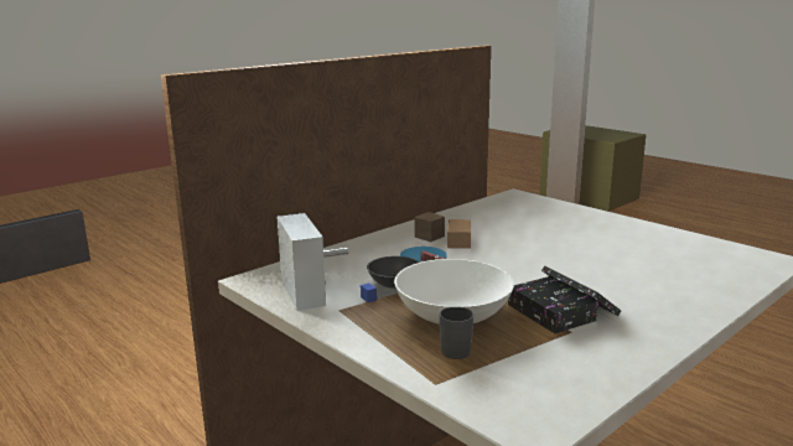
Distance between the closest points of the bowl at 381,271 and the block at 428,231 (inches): 7.1 in
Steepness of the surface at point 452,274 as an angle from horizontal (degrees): 58 deg
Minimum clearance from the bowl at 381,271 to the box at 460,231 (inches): 6.3 in
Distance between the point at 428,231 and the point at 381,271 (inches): 8.7 in
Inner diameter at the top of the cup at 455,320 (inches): 1.8 in
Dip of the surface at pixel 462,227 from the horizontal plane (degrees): 2 deg
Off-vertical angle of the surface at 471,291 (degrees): 53 deg
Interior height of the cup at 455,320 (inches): 2.4 in
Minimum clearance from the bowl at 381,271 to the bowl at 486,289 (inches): 0.9 in
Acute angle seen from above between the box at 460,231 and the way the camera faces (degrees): 6 deg
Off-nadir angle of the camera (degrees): 71 deg
